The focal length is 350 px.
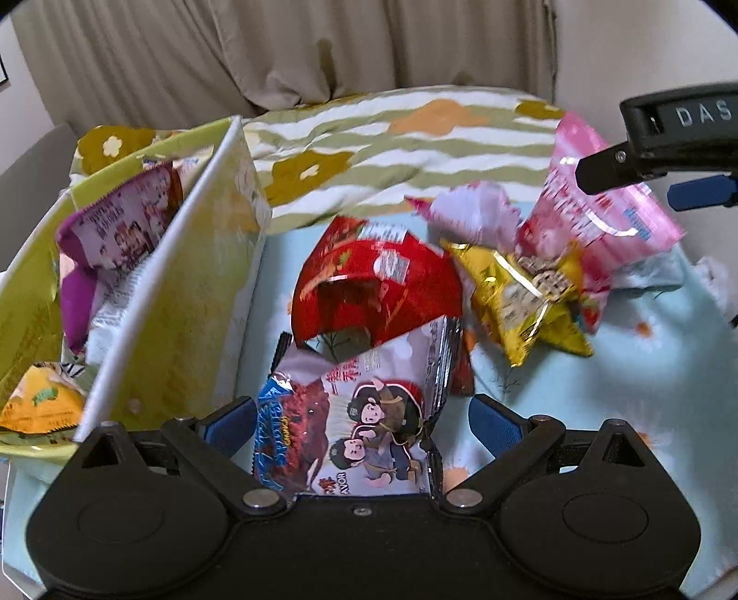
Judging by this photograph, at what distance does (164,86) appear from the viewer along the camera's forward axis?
39.24 inches

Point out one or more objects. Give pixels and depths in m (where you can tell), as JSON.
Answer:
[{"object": "white cartoon packet", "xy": [373, 415]}, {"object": "purple packet", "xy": [115, 230], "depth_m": 0.177}, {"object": "pink packet", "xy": [599, 216], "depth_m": 0.170}, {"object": "red packet", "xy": [373, 281], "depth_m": 0.188}, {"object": "yellow-green box", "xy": [184, 286], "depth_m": 0.165}, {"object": "gold packet", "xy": [521, 295], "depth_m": 0.175}]

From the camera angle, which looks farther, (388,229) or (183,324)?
(388,229)

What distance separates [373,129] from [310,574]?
98.0cm

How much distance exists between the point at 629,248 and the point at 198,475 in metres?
0.235

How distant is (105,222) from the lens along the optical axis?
0.167 metres

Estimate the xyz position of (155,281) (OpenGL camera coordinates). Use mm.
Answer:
(-97, 18, -138)

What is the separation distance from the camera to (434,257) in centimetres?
19.9

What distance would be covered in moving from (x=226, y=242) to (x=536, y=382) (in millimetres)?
231

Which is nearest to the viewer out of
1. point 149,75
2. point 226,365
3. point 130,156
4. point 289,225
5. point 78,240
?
point 78,240

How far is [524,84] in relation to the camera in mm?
1059

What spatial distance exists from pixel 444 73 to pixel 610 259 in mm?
1305

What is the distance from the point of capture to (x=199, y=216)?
0.180m

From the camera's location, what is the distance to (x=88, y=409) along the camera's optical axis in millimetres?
95

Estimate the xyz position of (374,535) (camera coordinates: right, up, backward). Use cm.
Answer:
(0.2, -3.7, -5.1)

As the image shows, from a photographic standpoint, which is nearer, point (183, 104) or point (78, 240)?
point (78, 240)

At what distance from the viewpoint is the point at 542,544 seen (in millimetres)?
43

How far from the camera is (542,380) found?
0.666ft
